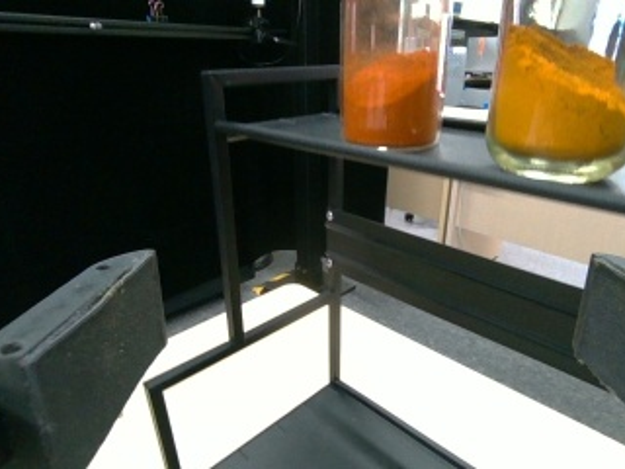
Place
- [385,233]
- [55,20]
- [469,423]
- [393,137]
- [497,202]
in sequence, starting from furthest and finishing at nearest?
[497,202] → [55,20] → [469,423] → [385,233] → [393,137]

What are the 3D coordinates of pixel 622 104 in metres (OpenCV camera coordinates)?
(0.114, -0.048, 0.152)

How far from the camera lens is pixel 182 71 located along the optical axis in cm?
132.3

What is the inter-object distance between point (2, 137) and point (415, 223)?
208.0 centimetres

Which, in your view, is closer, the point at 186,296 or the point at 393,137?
the point at 393,137

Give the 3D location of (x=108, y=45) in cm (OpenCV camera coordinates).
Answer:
(-55.0, -50.9, 115.9)

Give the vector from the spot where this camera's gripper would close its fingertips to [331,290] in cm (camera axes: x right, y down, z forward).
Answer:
(0.6, 4.6, 30.8)

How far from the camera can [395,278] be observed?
13.81 inches

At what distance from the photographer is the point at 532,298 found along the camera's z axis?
26.9cm

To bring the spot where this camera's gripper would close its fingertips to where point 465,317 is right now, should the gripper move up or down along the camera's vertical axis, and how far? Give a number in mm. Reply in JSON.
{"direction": "down", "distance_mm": 53}

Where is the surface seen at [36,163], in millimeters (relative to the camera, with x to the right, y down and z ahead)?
(-703, -182, 1097)

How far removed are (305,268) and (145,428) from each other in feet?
4.039

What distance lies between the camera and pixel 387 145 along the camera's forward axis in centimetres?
22.7

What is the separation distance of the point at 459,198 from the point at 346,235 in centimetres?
148.5

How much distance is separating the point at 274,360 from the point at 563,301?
13.92 inches

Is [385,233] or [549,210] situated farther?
[549,210]

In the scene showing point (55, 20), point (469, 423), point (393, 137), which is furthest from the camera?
point (55, 20)

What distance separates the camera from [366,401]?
436 millimetres

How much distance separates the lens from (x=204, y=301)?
1.632 metres

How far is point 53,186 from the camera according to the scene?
3.737ft

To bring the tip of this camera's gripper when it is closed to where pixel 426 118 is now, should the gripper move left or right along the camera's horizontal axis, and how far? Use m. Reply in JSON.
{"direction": "right", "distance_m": 0.049}

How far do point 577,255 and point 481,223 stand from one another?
361mm

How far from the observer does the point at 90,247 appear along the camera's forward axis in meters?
1.250

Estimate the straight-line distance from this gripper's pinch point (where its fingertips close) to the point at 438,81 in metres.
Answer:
0.157

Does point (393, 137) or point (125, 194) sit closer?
point (393, 137)

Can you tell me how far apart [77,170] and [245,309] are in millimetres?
817

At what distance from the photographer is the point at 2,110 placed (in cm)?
102.1
